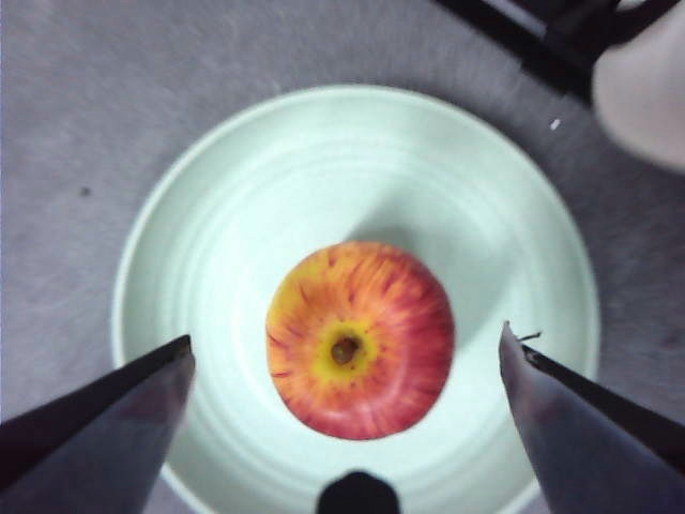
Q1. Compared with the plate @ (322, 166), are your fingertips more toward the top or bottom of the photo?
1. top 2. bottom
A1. 2.

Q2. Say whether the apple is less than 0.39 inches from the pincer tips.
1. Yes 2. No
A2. 2.

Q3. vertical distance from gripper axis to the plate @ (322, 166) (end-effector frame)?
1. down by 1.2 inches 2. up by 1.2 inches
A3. 2.

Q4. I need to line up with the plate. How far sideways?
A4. Left by 0.5 inches

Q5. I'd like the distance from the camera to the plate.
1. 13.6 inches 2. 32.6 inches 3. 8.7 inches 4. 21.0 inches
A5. 3.

